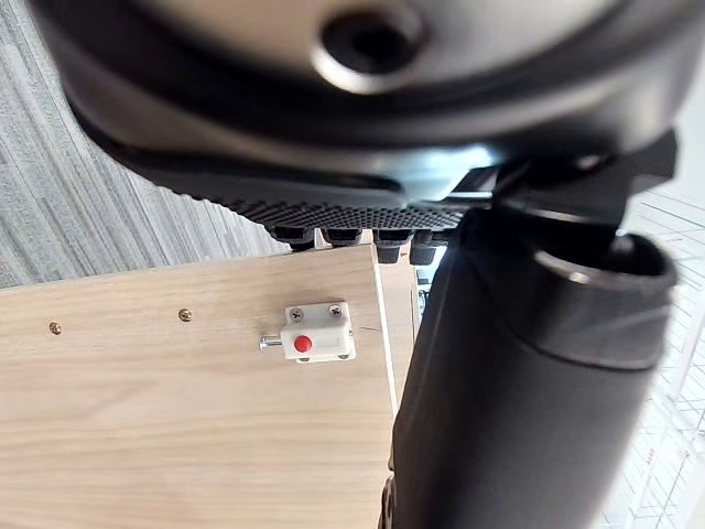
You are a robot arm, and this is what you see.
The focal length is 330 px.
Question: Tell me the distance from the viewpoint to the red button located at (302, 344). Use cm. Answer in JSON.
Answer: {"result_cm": 18}

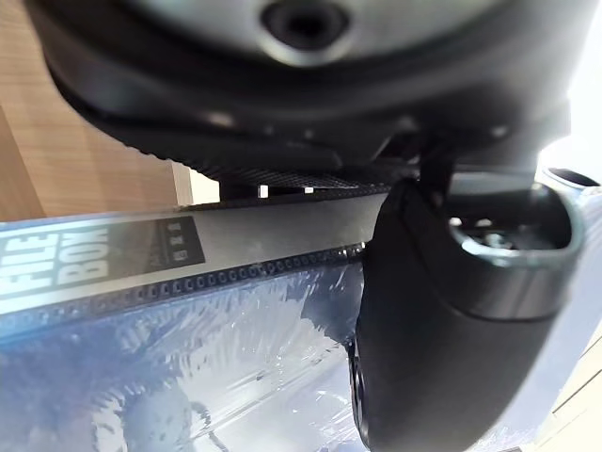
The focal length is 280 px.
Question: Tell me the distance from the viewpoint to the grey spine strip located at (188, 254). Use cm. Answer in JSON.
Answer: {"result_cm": 8}

